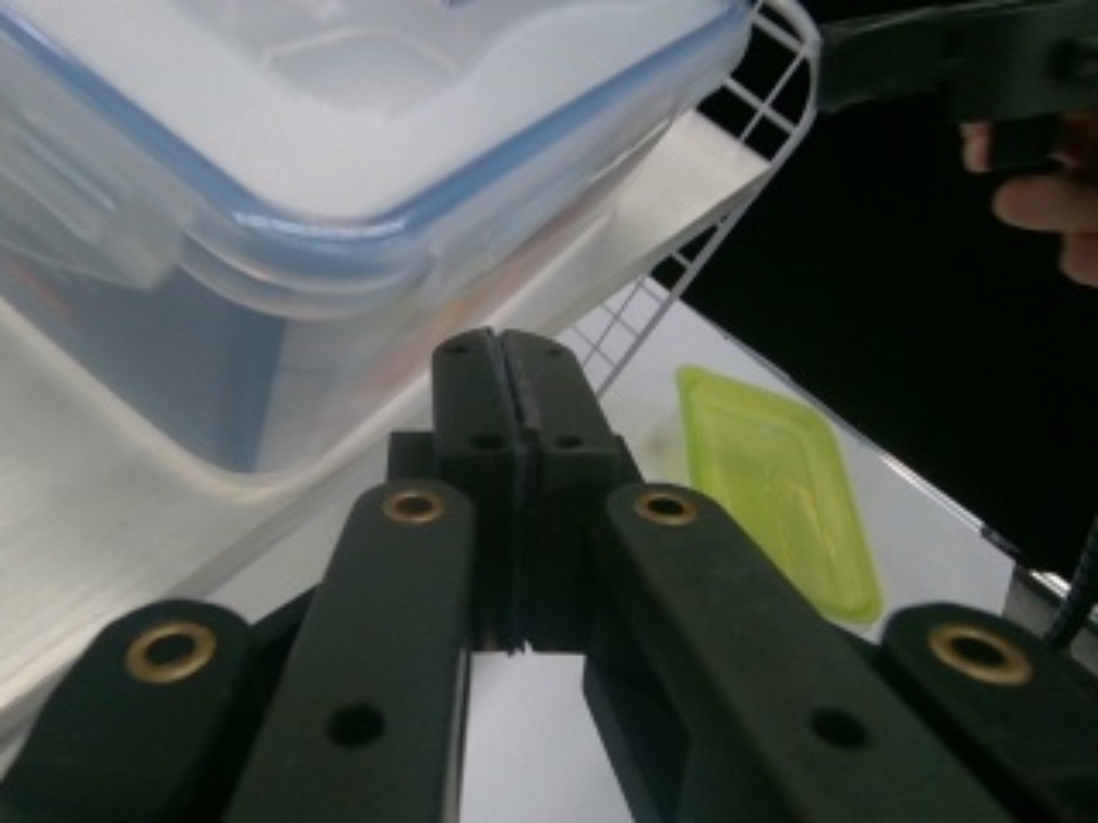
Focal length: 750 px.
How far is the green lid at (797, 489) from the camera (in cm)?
40.8
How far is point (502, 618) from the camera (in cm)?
8.4
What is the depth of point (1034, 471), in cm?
65.5
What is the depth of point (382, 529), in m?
0.072
